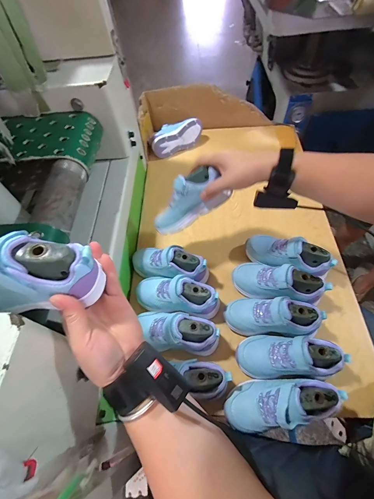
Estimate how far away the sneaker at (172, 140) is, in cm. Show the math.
Opposite edges: (150, 147), (202, 126)
Physical size across the view ≈ 17.4 cm
Apparent size = √((202 − 150)² + (147 − 126)²) = 56 px
Focal length ≈ 250 px
Depth = focal length × physical size ÷ apparent size = 250 × 17.4 ÷ 56 = 77.7 cm
